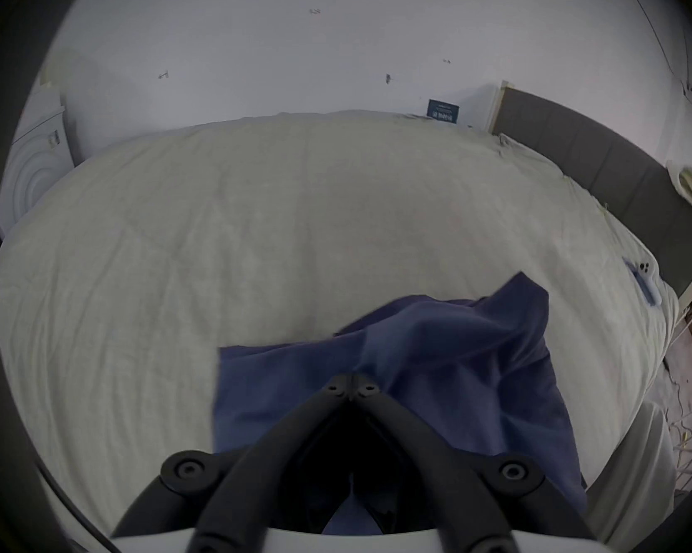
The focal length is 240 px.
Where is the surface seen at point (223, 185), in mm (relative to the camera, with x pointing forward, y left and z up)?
(307, 184, 135)

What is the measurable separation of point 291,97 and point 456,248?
0.957 m

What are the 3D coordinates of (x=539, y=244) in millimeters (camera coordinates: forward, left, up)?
(291, -307, 49)

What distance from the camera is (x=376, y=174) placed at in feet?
1.194

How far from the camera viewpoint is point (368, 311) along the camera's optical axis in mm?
191

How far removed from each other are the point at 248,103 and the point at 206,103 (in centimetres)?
19.3

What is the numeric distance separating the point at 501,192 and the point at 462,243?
246 millimetres

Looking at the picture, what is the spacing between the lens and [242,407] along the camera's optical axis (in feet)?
0.421

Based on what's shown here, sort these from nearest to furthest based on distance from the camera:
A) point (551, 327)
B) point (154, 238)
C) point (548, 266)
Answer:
point (551, 327), point (154, 238), point (548, 266)

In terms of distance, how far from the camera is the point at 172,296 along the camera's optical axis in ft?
0.583

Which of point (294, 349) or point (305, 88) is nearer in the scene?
point (294, 349)

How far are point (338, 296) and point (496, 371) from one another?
0.142 meters

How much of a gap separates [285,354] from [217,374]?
53 mm

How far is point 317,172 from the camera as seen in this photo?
350 millimetres

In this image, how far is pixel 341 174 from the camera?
349 millimetres

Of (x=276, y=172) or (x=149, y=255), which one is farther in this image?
(x=276, y=172)

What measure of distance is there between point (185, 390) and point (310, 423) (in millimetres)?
122

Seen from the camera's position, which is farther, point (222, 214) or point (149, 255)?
point (222, 214)

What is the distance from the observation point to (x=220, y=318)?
0.172m

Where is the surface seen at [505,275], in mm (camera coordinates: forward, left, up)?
(238, -188, 0)

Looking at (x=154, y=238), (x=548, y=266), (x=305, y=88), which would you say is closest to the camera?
(x=154, y=238)

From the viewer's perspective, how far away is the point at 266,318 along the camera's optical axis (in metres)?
0.177

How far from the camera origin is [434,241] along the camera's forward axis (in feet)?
0.857
